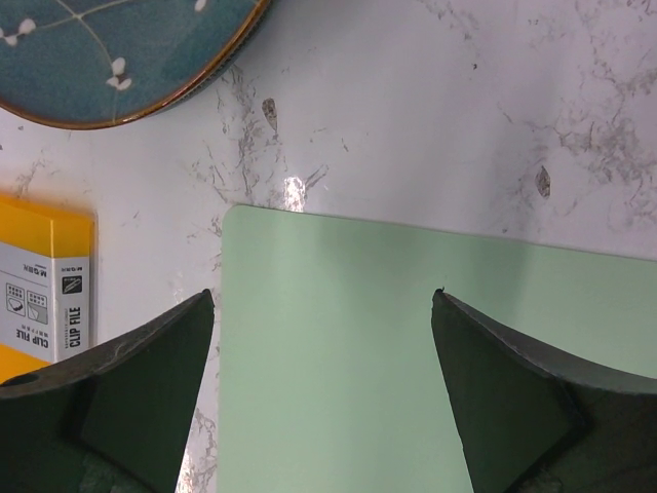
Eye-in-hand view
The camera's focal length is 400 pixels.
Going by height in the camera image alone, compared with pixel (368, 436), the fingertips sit higher.
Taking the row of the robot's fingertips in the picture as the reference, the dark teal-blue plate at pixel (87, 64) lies above it.
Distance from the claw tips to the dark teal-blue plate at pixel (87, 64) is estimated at 14.4 centimetres.
